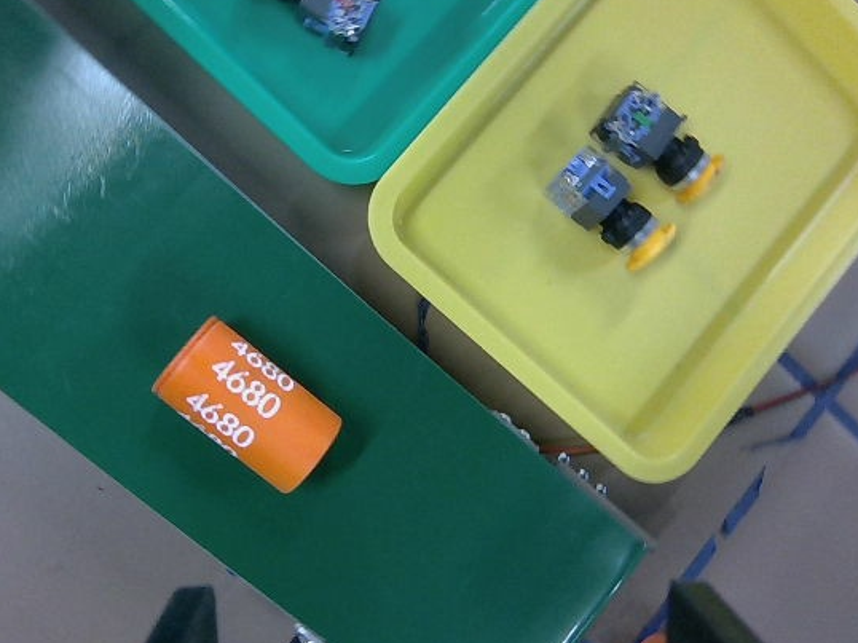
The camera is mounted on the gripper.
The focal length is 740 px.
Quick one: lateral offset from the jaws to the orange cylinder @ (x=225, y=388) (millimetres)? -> 86 to the left
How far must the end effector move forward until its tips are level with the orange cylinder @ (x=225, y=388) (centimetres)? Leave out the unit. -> 18.7
